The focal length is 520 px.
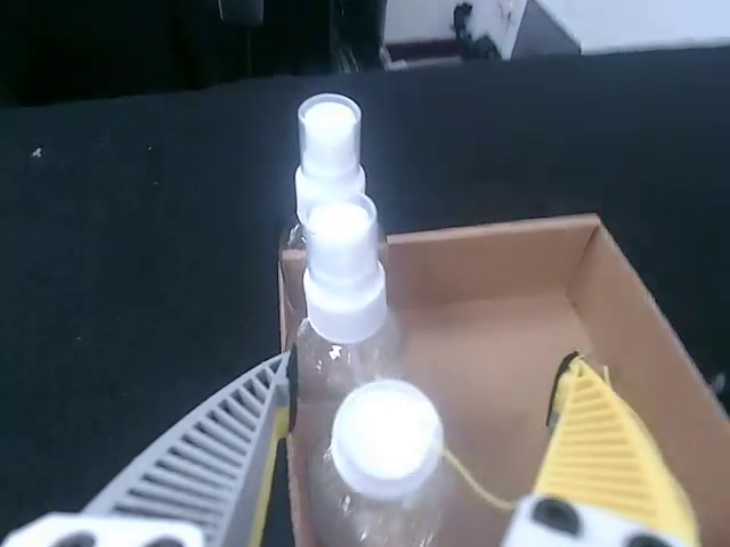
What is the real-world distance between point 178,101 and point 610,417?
0.379 meters

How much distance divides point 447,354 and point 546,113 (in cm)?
21.9

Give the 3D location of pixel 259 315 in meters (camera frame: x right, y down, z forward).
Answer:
(-0.049, 0.026, 0.274)

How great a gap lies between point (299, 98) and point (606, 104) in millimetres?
230

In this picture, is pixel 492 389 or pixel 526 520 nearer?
pixel 526 520

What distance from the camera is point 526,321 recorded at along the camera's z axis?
0.895 ft

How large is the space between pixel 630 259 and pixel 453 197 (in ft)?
0.349

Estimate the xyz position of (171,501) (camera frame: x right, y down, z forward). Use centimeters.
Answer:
(-2.8, 3.7, 8.1)

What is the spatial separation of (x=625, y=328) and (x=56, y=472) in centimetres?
26.4

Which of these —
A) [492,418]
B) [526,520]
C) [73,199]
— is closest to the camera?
[526,520]

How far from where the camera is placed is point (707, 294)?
0.280m

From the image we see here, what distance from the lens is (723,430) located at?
0.193m

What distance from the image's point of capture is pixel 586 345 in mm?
265

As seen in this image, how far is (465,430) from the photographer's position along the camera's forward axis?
0.238 m

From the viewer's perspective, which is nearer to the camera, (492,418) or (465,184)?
(492,418)

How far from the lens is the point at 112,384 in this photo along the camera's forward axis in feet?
0.818

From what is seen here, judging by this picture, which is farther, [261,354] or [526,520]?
[261,354]

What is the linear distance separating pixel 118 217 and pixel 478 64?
11.81 inches

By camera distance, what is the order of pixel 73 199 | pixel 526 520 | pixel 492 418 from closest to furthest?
pixel 526 520 < pixel 492 418 < pixel 73 199

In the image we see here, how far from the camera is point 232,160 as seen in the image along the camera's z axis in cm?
35.3

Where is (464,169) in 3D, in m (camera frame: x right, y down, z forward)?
(0.074, -0.065, 0.343)

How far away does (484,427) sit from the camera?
0.781 ft

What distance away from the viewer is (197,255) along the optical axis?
11.84 inches
